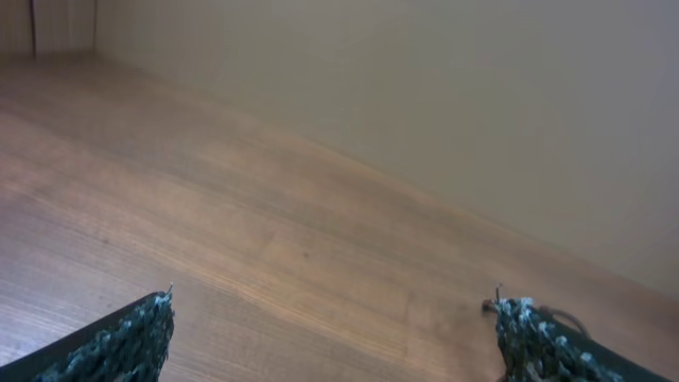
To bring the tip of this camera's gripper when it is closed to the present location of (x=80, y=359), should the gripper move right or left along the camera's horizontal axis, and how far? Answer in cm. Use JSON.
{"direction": "left", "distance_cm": 4.7}

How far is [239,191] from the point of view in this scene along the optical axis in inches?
16.63

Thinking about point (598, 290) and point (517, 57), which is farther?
point (598, 290)

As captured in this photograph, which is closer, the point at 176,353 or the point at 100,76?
the point at 176,353

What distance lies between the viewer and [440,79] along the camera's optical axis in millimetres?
551

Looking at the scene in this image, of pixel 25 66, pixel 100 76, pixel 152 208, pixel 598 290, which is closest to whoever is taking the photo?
pixel 152 208

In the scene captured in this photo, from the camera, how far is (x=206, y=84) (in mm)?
625

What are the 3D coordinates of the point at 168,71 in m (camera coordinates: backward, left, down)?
(-0.626, 0.316, -0.221)

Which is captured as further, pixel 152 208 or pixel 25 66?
pixel 25 66

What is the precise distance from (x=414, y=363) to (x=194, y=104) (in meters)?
0.509

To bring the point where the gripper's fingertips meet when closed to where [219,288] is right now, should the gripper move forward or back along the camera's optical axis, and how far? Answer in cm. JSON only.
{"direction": "forward", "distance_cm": 20.1}

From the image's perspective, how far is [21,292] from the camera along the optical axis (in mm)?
233

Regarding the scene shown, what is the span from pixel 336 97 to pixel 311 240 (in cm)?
29.5

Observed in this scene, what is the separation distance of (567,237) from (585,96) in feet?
0.840

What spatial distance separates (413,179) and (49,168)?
515 millimetres

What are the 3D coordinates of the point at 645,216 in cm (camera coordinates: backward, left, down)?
(-58.5, -52.5, 4.3)

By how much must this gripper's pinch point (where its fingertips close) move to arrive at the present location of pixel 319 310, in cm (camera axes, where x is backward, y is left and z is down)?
(-22.2, 1.8, 7.6)

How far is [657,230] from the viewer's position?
1.941 feet

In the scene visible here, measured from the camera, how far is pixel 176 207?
0.359 metres

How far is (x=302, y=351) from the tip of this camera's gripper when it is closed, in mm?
206

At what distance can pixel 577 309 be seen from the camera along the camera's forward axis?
1.617 ft

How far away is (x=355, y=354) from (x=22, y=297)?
24.6cm

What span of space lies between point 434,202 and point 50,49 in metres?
0.677

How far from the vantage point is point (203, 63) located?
0.608 m

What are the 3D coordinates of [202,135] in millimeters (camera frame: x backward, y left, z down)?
(-502, 202, -83)

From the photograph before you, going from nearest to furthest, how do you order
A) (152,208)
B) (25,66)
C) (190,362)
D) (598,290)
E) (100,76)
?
1. (190,362)
2. (152,208)
3. (25,66)
4. (100,76)
5. (598,290)

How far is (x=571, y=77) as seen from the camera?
517 millimetres
